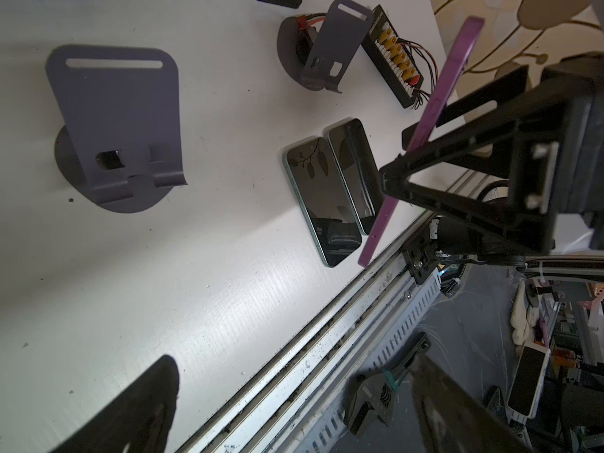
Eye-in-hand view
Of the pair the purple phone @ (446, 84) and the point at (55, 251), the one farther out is the point at (55, 251).
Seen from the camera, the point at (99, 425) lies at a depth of 62mm.
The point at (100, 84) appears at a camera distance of 124mm.
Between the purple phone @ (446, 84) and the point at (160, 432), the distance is 170mm.
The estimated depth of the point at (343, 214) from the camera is 335mm.
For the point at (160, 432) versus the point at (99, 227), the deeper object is the point at (99, 227).
